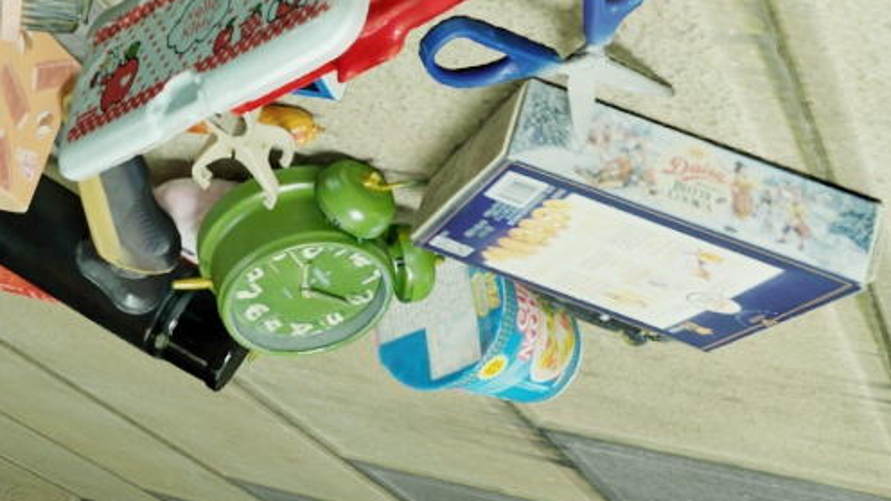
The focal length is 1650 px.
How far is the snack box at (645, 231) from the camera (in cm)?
83.5
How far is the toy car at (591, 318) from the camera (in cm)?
96.5
